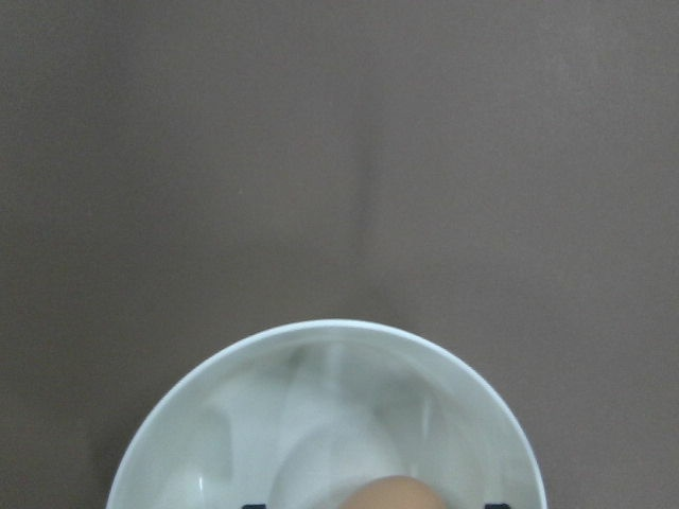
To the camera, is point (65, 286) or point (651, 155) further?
point (651, 155)

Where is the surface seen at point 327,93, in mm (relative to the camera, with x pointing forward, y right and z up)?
(181, -5, 60)

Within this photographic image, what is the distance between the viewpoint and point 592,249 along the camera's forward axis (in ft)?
0.620

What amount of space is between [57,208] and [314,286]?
0.307ft

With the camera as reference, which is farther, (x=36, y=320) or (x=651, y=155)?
(x=651, y=155)

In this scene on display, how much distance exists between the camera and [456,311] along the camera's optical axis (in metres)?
0.184

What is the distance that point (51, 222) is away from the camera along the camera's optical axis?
171 mm

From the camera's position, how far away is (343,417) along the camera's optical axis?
0.573 ft

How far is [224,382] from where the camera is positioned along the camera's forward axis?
0.167m

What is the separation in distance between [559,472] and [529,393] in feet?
0.105

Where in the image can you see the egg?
(387, 494)

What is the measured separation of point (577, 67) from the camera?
0.623ft

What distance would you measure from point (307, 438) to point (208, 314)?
5.6 centimetres

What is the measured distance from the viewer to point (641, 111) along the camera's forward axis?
0.192 m

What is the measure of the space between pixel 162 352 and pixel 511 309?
128 mm

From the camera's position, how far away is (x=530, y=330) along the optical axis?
186mm

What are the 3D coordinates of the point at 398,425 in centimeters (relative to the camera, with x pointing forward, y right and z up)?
(17.6, 2.1, -6.0)
